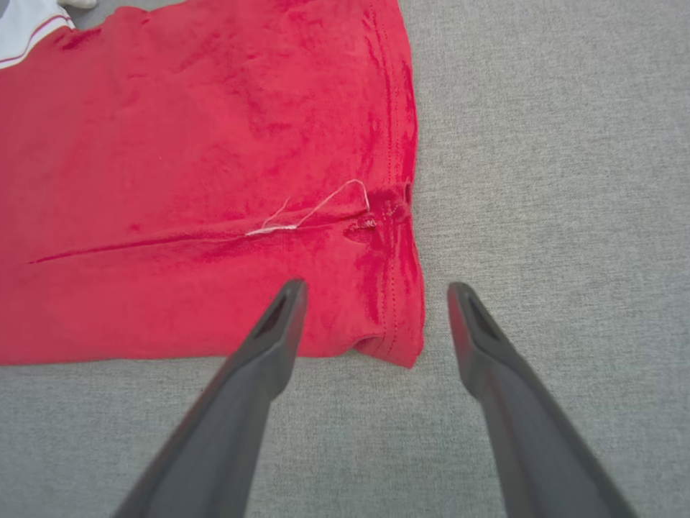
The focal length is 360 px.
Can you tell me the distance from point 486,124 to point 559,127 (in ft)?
0.12

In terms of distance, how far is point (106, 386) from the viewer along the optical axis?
18.9 centimetres

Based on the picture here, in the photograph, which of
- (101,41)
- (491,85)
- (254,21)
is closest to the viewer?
(491,85)

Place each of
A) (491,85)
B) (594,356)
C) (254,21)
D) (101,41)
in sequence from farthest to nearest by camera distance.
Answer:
(101,41), (254,21), (491,85), (594,356)

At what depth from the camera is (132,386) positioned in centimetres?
18.6

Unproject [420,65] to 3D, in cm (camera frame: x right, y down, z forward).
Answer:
(4.3, -11.0, 19.7)

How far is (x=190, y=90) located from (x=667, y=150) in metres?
0.26

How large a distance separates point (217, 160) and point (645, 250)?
0.720ft

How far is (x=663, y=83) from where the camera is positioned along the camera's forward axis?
0.17 m

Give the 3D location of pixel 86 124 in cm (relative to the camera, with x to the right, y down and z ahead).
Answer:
(-17.3, -9.1, 24.0)

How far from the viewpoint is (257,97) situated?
20.6 cm

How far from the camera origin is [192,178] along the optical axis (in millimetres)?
203

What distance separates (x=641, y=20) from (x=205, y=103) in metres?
0.26

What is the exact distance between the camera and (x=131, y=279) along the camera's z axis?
198 mm

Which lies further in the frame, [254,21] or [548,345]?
[254,21]

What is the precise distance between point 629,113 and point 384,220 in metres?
0.14

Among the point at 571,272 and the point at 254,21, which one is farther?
the point at 254,21

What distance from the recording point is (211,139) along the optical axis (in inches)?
8.10

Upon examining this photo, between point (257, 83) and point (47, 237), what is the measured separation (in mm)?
158

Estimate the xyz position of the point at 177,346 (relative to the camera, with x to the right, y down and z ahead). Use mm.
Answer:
(-85, 45, 183)

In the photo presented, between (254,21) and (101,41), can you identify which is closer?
(254,21)

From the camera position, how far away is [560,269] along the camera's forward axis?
0.15m

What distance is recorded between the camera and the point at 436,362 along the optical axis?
15.9 cm
